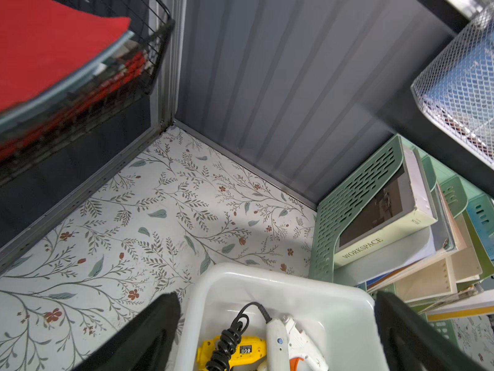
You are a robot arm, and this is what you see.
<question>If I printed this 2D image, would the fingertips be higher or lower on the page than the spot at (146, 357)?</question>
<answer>higher</answer>
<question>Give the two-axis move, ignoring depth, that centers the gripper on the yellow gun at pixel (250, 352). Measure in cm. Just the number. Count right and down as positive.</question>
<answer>(-3.7, 28.0)</answer>
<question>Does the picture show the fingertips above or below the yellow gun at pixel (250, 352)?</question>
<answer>above</answer>
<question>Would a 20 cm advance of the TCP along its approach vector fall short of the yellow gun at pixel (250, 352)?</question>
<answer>no</answer>
